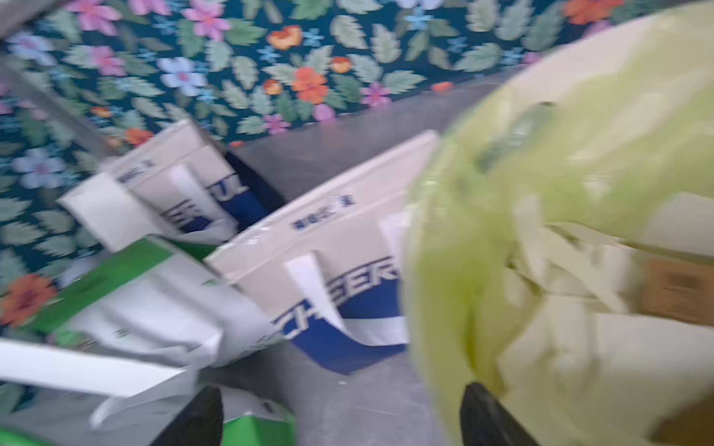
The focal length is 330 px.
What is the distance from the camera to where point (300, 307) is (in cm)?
29.8

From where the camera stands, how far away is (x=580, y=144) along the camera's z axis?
0.219 m

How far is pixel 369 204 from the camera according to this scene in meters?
0.251

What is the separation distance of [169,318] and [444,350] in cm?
31.1

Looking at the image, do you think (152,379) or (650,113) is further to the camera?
(152,379)

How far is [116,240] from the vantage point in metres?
0.415

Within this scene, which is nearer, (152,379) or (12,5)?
(152,379)

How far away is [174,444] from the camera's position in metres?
0.077

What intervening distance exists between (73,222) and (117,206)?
52.4 cm

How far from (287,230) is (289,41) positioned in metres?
0.450

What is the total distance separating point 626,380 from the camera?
0.236m

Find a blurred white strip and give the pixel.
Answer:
[17,360]

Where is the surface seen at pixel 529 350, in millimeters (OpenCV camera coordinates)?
(121, 84, 244)

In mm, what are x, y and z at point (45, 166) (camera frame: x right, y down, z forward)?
(-724, -123, 699)

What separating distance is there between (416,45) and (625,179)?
0.420 metres

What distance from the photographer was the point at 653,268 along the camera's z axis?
277mm

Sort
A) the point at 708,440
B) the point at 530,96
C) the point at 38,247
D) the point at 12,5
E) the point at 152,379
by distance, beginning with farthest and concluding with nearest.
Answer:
the point at 38,247
the point at 12,5
the point at 152,379
the point at 708,440
the point at 530,96

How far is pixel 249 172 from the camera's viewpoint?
1.611 ft
